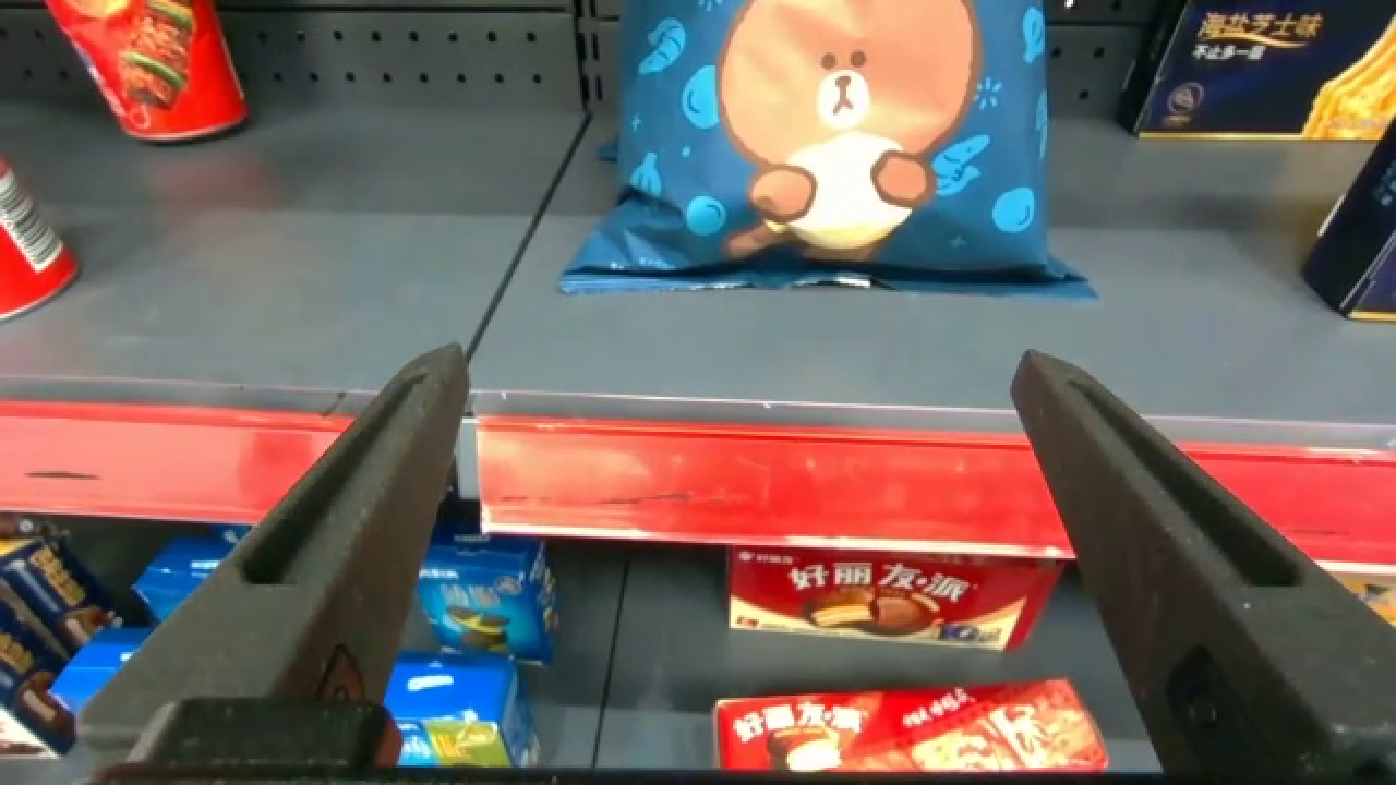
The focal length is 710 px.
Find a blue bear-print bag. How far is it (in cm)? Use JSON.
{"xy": [832, 155], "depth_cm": 24.6}
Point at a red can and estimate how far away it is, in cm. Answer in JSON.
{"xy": [153, 46], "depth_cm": 36.7}
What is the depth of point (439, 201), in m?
0.35
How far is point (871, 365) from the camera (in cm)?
25.2
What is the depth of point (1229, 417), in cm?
22.6
